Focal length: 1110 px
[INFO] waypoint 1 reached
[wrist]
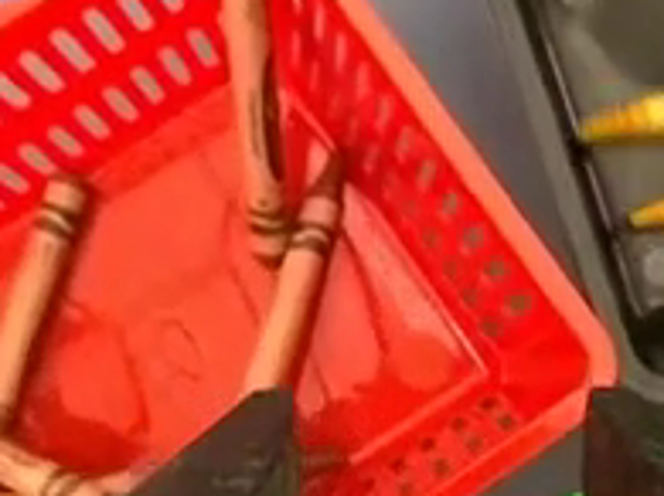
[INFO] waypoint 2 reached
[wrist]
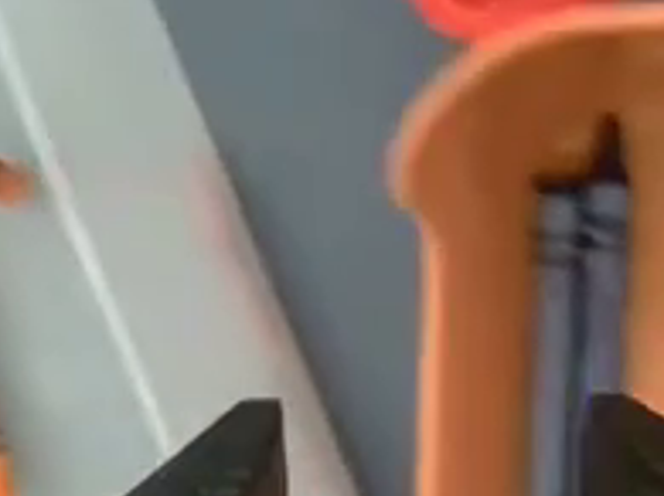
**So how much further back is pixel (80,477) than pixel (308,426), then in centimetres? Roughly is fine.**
around 3 cm

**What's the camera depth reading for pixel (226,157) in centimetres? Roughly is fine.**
around 22 cm

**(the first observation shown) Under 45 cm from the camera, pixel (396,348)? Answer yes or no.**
yes

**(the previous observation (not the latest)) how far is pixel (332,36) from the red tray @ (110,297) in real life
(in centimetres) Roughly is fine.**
around 8 cm

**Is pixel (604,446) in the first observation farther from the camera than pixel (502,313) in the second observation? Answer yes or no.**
no

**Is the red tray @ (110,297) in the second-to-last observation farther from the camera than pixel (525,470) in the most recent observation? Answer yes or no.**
yes

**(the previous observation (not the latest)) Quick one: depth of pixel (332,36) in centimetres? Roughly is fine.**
around 20 cm

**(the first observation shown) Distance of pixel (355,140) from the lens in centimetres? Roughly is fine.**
around 22 cm

